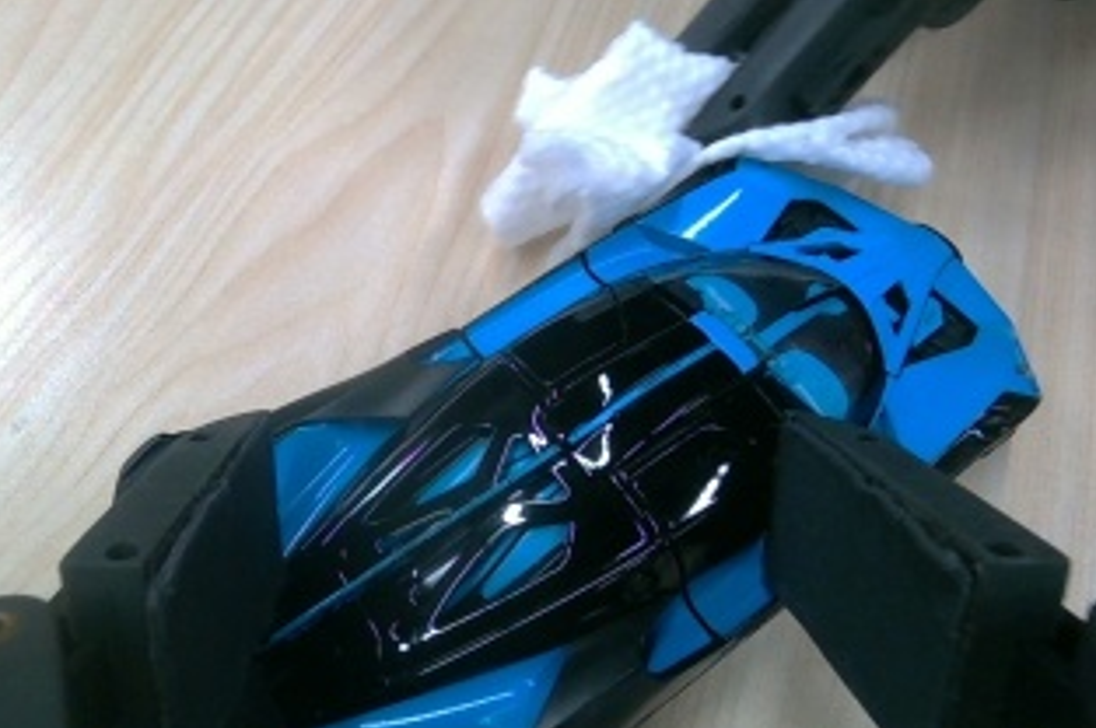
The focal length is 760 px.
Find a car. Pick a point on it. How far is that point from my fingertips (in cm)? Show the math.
Where the fingertips would meet: pixel (517, 467), depth ≈ 11.4 cm
Car: pixel (519, 477), depth ≈ 8.9 cm
Ahead = object depth - fingertip depth = 8.9 - 11.4 = -2.5 cm
Right of the fingertips ≈ -0.2 cm
Down from the fingertips ≈ 0.0 cm
Straight-line distance = sqrt(ahead^2 + right^2 + down^2) = sqrt((-2.5)^2 + (-0.2)^2 + 0.0^2) = 2.5 cm
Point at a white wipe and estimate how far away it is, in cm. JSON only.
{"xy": [607, 152], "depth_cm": 13.7}
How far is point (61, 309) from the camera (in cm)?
15.7
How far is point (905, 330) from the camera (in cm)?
11.9
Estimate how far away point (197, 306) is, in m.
0.156
